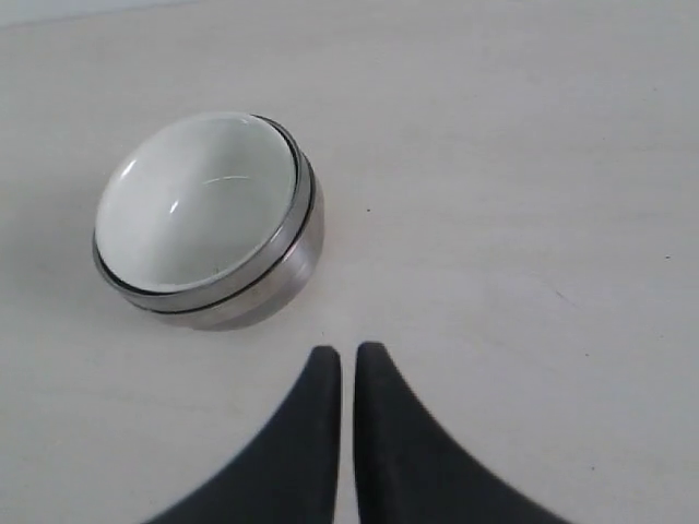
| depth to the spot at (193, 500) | 2.5 inches |
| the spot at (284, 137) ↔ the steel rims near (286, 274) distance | 3.5 inches |
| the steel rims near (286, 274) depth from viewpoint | 12.4 inches |
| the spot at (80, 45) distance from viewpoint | 27.5 inches |
